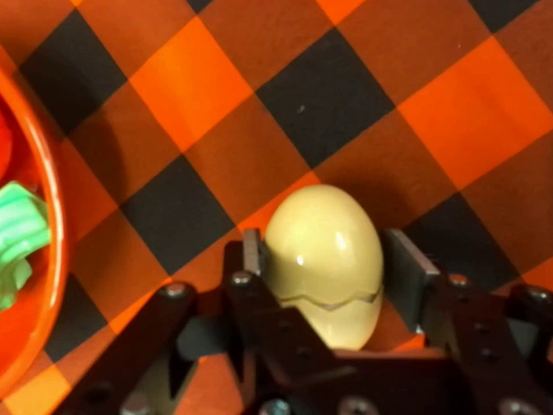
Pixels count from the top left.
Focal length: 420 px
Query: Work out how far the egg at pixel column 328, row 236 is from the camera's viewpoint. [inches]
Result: Around 5.9 inches
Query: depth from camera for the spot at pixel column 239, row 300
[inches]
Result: Around 4.5 inches
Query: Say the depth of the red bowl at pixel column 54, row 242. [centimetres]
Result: Around 13.7 centimetres
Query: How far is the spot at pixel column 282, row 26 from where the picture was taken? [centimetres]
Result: Around 17.1 centimetres
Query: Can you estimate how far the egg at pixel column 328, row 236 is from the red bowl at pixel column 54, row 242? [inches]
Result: Around 3.7 inches
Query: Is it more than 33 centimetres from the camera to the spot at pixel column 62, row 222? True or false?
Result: False
